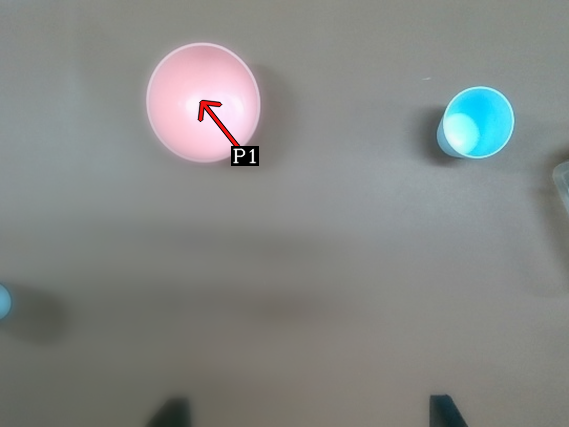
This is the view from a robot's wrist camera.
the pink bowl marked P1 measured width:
13.1 centimeters.
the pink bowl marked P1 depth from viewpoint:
50.7 centimeters.
